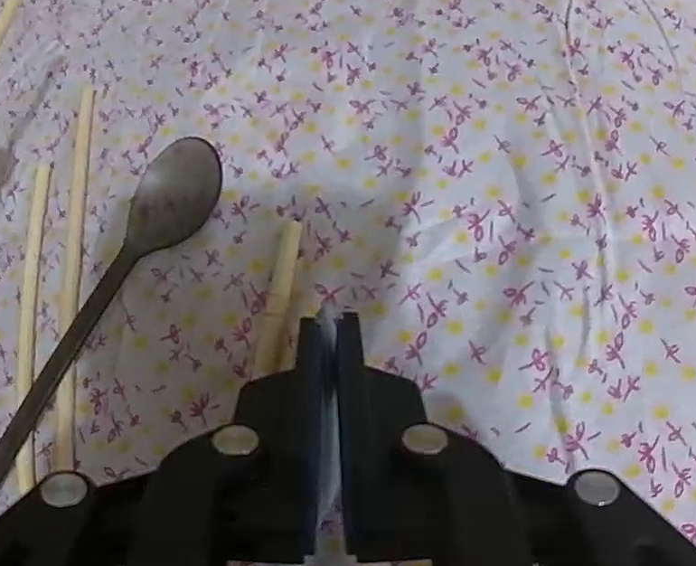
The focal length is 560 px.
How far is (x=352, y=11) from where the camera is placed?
20.1cm

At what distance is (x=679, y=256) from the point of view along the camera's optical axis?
14.3 centimetres

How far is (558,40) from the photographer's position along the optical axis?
17.8 centimetres

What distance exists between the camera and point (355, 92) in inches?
7.28

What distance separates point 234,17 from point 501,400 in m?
0.181

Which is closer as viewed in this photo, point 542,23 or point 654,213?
point 654,213

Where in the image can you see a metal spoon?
(177, 194)

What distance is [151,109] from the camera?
0.200 metres

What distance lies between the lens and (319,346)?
11.6 centimetres

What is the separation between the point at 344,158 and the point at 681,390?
0.411ft

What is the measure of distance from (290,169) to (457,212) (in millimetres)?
57

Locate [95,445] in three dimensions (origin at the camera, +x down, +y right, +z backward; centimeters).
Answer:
(5.3, -7.7, -15.6)

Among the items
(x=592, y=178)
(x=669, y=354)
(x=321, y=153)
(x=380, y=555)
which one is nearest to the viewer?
(x=380, y=555)

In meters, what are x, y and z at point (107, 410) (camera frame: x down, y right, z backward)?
(0.042, -0.074, -0.160)

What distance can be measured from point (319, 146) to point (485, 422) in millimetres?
102

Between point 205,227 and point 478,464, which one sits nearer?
point 478,464

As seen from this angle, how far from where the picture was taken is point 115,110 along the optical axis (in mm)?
205

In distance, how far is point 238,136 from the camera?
18.8cm
